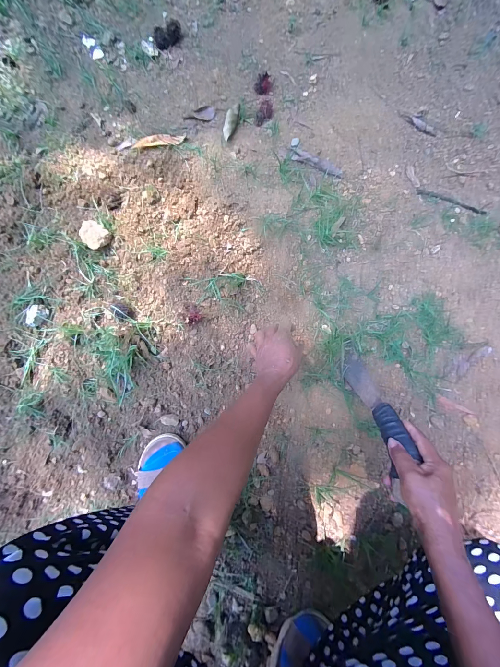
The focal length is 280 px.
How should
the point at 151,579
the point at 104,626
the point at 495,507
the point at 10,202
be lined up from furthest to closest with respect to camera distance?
the point at 10,202
the point at 495,507
the point at 151,579
the point at 104,626

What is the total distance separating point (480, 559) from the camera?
390 mm

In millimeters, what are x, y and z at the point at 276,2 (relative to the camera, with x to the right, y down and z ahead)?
(73, -903, 757)

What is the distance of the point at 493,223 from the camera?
635 millimetres

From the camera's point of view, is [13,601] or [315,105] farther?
[315,105]

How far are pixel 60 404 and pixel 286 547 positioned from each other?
0.546 m

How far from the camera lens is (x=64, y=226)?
62.3 cm

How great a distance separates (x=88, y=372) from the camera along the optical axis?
0.594m

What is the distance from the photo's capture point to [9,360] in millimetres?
598

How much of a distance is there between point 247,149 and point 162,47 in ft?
1.338

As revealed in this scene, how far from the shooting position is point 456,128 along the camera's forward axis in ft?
2.293

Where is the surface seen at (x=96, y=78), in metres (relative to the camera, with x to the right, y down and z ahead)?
(-0.415, -0.687, 0.747)

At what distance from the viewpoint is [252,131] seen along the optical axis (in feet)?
2.226

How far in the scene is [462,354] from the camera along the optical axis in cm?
55.1

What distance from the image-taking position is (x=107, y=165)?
68.3 cm

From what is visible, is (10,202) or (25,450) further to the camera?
(10,202)

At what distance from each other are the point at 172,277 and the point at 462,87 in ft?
2.936

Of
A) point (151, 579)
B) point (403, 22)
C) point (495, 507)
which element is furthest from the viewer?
point (403, 22)

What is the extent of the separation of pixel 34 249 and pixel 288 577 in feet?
2.836

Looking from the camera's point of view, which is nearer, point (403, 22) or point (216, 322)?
point (216, 322)

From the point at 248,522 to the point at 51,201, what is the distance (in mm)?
846

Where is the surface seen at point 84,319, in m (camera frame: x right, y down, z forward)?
(-0.346, -0.029, 0.578)

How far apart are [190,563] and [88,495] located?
49.5 cm
